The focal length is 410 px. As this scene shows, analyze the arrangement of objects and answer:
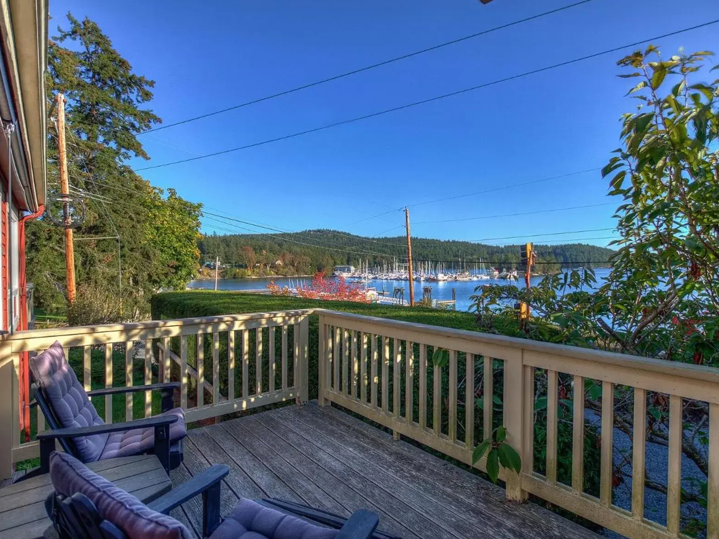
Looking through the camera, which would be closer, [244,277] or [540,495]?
[540,495]

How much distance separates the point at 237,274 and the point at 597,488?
29372 mm

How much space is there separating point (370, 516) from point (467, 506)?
51.3 inches

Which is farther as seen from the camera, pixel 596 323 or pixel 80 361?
pixel 80 361

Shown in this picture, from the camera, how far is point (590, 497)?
211 centimetres

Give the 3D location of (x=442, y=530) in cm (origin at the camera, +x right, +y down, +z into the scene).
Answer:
(42, 134, 209)

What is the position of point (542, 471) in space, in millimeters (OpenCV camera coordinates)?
(1149, 1285, 2623)

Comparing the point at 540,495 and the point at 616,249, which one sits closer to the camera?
the point at 540,495

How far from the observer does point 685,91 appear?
196 cm

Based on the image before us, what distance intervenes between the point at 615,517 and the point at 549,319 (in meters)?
1.25

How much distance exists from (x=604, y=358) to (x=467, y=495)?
1139mm

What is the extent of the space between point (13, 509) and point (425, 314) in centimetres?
411

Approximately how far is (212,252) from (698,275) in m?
26.0

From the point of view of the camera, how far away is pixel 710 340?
2.30 meters

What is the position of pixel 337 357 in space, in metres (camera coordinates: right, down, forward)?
(-0.21, 0.82, 3.80)

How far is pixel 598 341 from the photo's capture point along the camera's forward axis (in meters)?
2.94

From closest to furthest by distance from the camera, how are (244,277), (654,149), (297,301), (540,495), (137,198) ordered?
(654,149), (540,495), (297,301), (137,198), (244,277)

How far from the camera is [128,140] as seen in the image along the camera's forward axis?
16.5m

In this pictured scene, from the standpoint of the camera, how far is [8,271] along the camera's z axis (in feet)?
15.5

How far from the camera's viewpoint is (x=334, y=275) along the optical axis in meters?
17.7

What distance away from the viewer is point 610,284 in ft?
9.56

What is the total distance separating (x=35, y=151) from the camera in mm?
3418

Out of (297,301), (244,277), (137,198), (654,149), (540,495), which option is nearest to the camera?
(654,149)
